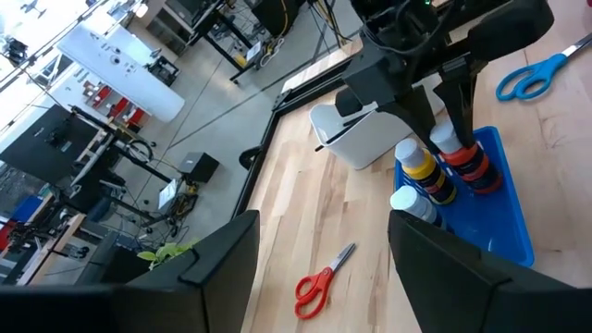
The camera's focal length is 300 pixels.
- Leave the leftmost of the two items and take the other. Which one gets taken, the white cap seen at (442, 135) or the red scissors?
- the white cap
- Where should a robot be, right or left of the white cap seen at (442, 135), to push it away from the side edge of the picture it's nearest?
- right
